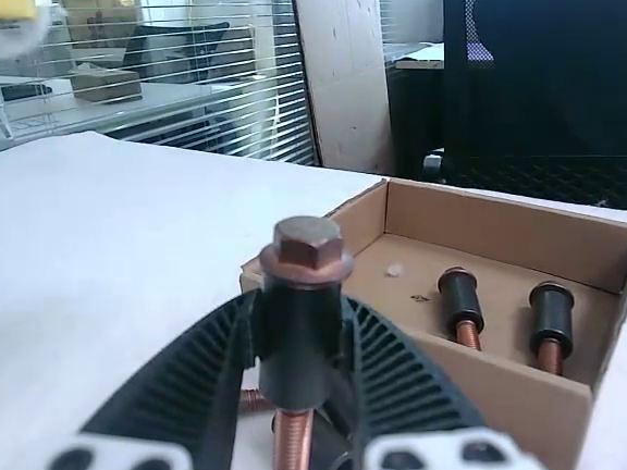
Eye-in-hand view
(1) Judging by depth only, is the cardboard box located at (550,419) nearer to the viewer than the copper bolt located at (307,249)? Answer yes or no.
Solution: no
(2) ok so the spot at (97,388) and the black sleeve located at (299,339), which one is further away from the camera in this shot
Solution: the spot at (97,388)
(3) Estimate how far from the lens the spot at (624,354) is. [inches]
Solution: roughly 9.8 inches
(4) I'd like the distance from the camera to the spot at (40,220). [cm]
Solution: roughly 46.8 centimeters
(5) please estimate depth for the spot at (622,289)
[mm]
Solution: roughly 288 millimeters
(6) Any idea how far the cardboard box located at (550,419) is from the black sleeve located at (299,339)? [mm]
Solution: roughly 109 millimeters
